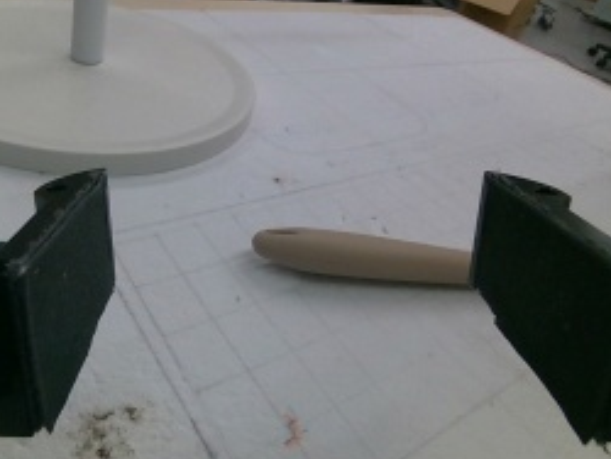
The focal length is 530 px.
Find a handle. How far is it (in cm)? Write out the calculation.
Position in the image: (326, 252)
Endpoints: (359, 276), (363, 234)
Apparent span = sqrt((363 - 359)^2 + (276 - 234)^2) = 42 px
Actual span: about 1.7 cm
Distance = focal length * actual span / apparent span = 530 * 1.7 / 42 = 21.5 cm
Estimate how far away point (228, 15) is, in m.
0.490
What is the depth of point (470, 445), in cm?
17.4
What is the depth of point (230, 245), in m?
0.229
